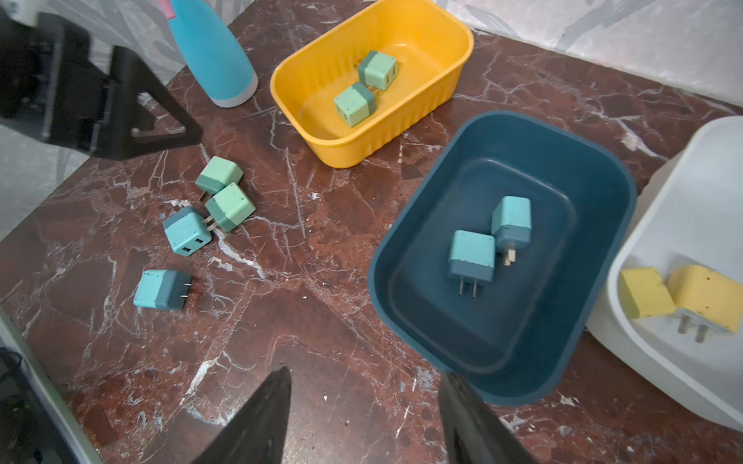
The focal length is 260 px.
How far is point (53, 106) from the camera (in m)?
0.145
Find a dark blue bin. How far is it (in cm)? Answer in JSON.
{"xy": [504, 337], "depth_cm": 25.7}
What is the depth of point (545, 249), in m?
0.281
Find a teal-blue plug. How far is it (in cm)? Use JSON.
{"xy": [509, 227], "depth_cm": 25.4}
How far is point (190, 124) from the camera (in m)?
0.226
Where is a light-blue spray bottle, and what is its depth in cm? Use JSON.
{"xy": [218, 62], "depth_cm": 36.5}
